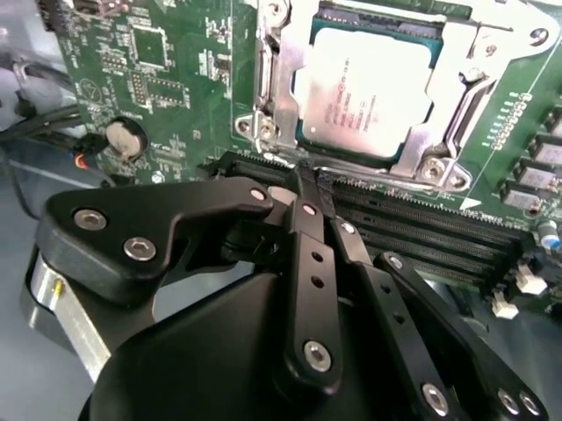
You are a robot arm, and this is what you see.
Between the surface at [541, 212] and the round coin cell battery located at [126, 135], how far is it?
19.2 cm
For this photo, is the round coin cell battery located at [126, 135] or the thin metal locking lever located at [262, 71] closer to the camera?
the thin metal locking lever
the camera and the cpu cover located at [457, 97] more than 7 cm apart? Return a boolean.
true
In the actual world, the thin metal locking lever located at [262, 71] is how far from the surface at [464, 336]?
11.1 cm
